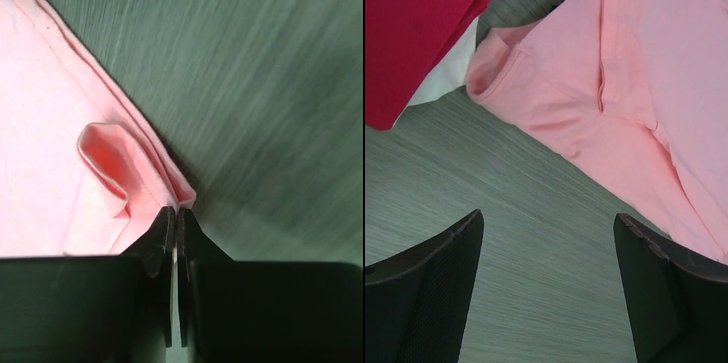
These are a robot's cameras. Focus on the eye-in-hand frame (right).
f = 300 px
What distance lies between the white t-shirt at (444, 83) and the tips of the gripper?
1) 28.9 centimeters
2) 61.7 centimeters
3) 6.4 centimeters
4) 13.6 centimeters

4)

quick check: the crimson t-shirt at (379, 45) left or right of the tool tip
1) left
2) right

1)

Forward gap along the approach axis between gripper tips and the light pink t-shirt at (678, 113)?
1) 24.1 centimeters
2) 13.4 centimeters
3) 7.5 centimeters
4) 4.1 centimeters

1)

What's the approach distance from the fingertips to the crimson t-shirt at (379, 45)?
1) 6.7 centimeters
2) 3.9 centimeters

1)

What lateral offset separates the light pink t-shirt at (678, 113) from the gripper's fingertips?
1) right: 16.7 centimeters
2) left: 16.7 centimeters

1)

